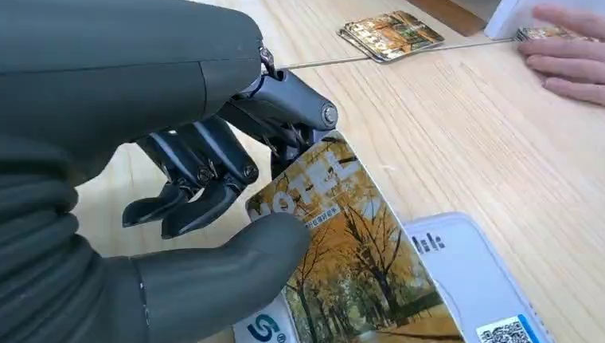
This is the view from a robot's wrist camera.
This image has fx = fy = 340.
In this photo, of the spot at pixel x=379, y=172 and the spot at pixel x=500, y=37, the more distant one is the spot at pixel x=500, y=37.
The camera depth at the spot at pixel x=380, y=59 is 29.7 cm.
Between the spot at pixel x=465, y=263 and the spot at pixel x=285, y=328, the distance is 8.9 cm.
Comparing the spot at pixel x=153, y=181 and the spot at pixel x=450, y=277, the smaller distance from the camera belongs to the spot at pixel x=450, y=277.
Measured from the camera, the spot at pixel x=465, y=263 is 15.5 cm away.
Measured from the camera, the spot at pixel x=285, y=328 is 12.7 cm away.
